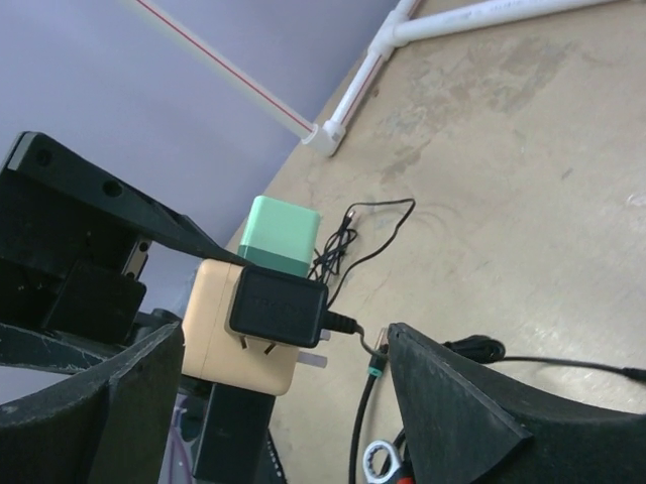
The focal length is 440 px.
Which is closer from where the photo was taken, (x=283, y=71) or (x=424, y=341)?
(x=424, y=341)

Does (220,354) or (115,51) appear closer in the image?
(220,354)

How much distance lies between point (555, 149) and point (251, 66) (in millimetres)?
492

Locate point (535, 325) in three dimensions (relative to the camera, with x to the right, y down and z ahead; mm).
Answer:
(149, 59, 317)

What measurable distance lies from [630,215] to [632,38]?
162 millimetres

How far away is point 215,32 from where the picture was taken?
0.660m

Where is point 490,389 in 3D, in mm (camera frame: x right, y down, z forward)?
(31, 28, 84)

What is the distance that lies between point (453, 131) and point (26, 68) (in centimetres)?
58.2

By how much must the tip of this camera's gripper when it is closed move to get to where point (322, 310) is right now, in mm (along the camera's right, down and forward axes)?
(12, 1, 38)

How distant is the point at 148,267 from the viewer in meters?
0.796

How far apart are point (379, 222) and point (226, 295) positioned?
1.037 feet

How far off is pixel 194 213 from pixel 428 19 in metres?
0.474

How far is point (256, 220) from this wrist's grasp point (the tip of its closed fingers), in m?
0.112

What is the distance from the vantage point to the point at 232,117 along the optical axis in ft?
2.367

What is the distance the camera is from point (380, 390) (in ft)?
1.271

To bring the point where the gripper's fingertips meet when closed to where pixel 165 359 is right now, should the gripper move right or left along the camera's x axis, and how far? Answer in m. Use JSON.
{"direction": "left", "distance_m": 0.031}

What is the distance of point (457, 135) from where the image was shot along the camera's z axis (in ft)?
1.537

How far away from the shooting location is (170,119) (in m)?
0.688

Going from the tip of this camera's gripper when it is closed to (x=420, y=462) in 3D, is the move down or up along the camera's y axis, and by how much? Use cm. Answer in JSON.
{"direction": "down", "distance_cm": 2.6}

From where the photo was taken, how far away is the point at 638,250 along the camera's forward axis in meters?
0.292

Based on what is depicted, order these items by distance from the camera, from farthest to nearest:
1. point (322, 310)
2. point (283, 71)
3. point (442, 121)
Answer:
point (283, 71), point (442, 121), point (322, 310)

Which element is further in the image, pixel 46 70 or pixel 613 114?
pixel 46 70

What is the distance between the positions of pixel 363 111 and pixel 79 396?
24.16 inches

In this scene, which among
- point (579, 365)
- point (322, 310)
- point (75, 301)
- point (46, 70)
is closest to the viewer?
point (322, 310)

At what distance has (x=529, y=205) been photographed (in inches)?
14.43

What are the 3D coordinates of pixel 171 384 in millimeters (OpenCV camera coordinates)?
(-44, 41, 123)

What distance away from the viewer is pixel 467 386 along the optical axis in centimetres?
8.5
